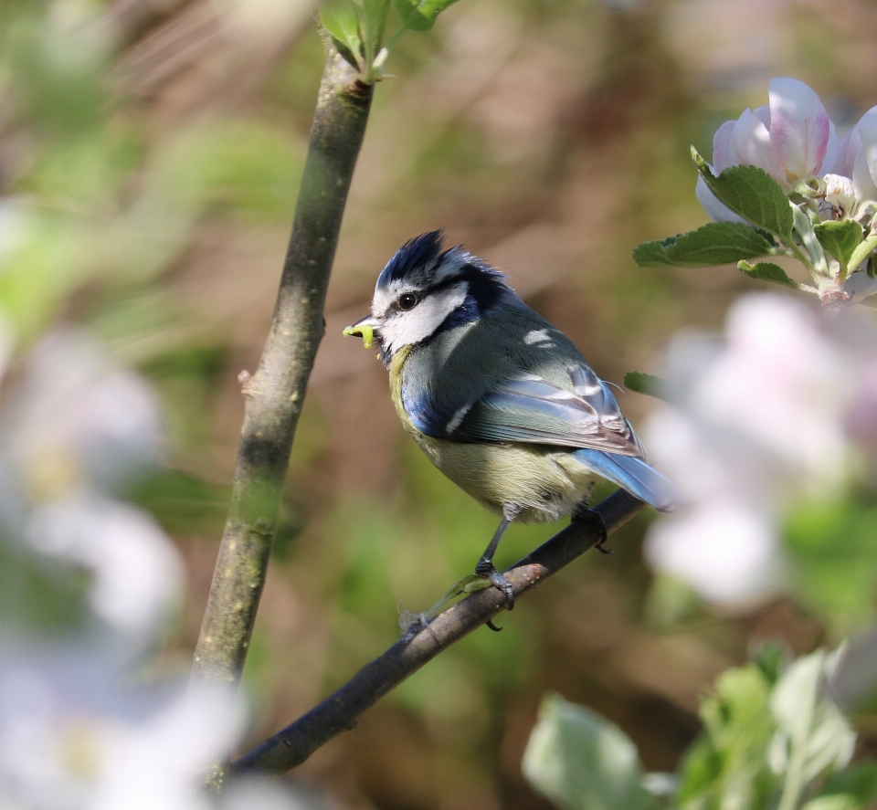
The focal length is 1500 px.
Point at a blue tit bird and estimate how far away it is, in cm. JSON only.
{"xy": [498, 394], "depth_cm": 36.0}
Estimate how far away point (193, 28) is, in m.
0.215
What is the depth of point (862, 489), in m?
0.165
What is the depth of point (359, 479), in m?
0.449
